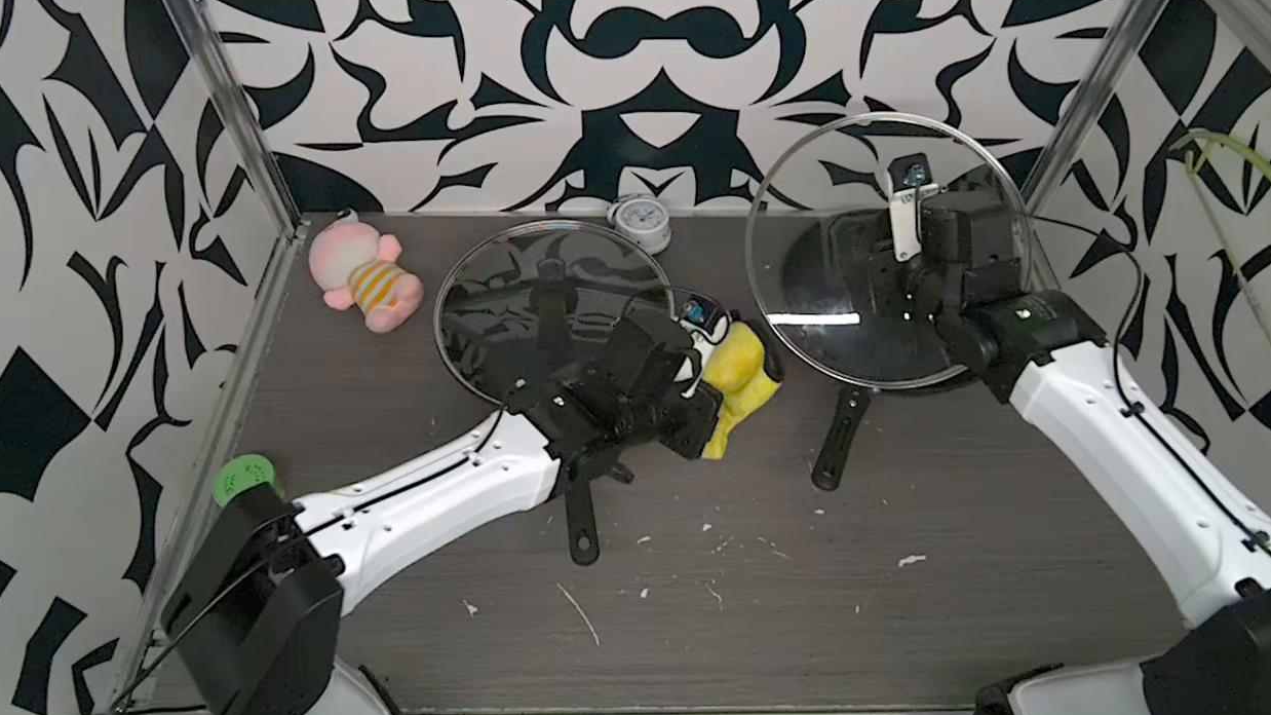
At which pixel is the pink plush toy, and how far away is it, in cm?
(358, 266), 108.0 cm
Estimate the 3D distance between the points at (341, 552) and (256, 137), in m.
0.864
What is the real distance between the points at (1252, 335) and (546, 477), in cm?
73.5
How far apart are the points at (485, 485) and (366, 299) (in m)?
0.611
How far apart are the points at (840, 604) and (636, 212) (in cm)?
61.3
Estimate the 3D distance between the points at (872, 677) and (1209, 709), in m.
0.422
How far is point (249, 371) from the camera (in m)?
1.090
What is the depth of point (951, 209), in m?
0.605
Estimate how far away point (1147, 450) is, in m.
0.482
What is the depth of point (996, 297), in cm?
60.9
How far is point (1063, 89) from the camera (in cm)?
111.6
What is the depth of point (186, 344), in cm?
100.7
